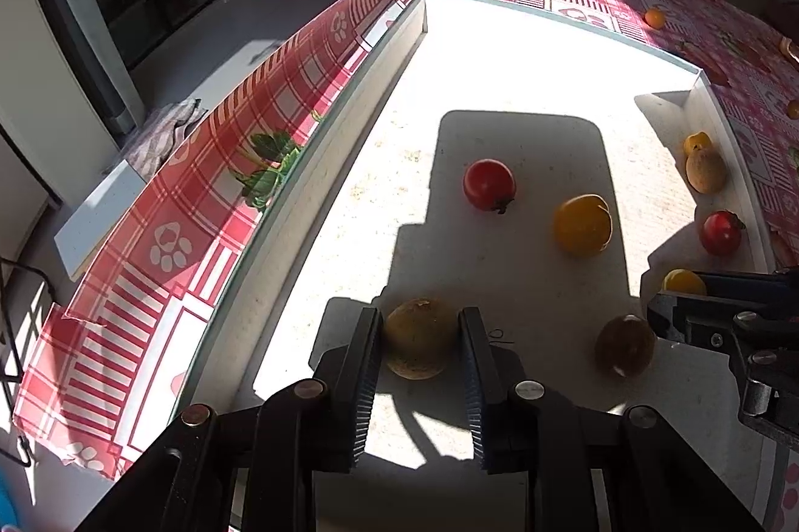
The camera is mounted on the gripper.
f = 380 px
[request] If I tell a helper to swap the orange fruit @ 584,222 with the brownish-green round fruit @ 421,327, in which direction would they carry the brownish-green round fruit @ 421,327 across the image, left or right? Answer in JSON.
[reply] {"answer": "right"}
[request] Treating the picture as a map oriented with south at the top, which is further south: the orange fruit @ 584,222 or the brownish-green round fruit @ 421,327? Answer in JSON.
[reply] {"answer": "the orange fruit"}
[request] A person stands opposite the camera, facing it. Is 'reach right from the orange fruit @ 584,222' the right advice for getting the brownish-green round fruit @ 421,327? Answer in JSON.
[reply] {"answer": "yes"}
